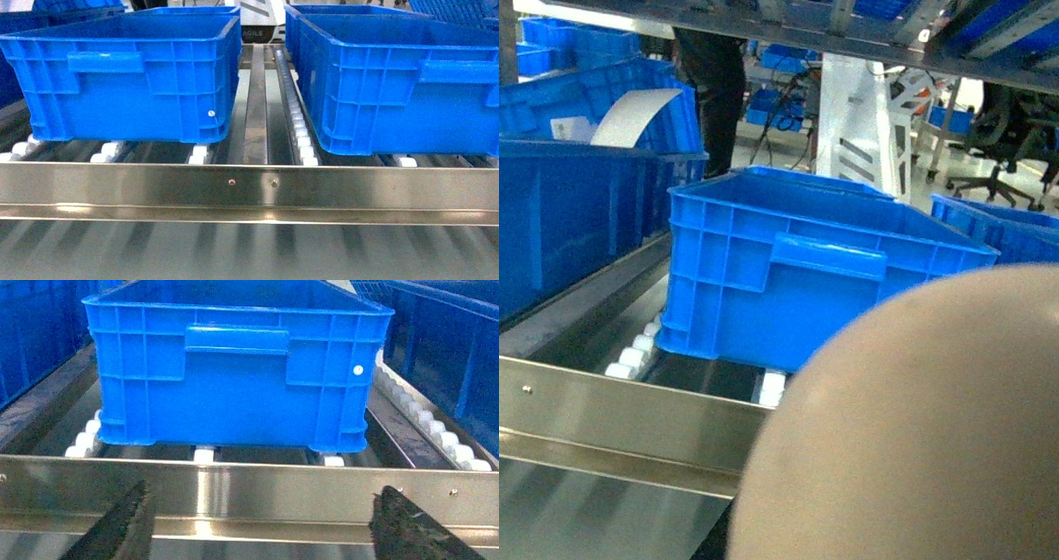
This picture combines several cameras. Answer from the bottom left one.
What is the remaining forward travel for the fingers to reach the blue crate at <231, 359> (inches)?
12.3 inches
